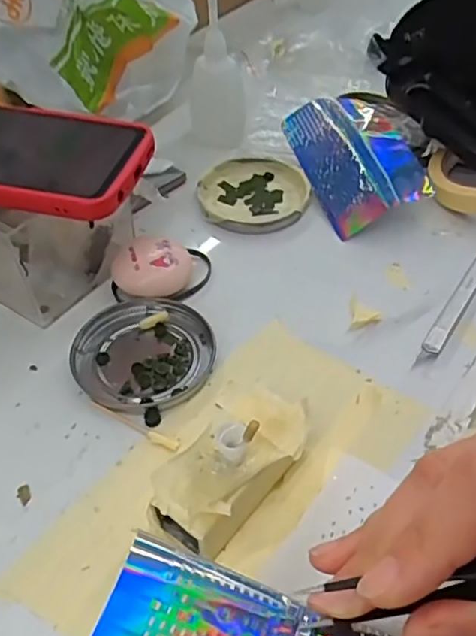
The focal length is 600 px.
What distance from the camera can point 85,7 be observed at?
0.428m

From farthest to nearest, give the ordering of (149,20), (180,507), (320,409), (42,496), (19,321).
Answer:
(149,20)
(19,321)
(320,409)
(42,496)
(180,507)

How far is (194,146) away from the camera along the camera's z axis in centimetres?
51.5

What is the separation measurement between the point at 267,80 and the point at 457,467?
19.80 inches

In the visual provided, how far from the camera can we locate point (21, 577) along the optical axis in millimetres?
264

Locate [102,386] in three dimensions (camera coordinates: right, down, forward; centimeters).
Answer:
(-7.5, 3.9, 33.6)

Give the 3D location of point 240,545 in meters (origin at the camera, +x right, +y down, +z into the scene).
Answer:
(0.001, 0.105, 0.269)

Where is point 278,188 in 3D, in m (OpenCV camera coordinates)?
(0.031, -0.098, 0.465)

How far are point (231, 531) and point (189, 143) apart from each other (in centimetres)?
34.4

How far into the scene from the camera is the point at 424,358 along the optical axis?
0.340 metres

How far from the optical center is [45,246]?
0.373m

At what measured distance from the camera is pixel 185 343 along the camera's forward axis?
356mm

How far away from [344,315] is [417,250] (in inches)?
3.17

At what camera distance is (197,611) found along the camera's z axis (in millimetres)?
162

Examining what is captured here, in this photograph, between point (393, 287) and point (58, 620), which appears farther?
point (393, 287)

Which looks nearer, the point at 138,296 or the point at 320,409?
the point at 320,409

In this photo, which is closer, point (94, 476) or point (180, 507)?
point (180, 507)

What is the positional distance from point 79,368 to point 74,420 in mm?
36

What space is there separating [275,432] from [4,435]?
0.482 feet

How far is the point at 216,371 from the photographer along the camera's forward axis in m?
0.341

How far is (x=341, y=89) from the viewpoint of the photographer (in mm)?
576

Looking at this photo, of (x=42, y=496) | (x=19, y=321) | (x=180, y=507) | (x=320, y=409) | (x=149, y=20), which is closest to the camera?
(x=180, y=507)

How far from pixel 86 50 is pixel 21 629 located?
1.221 feet
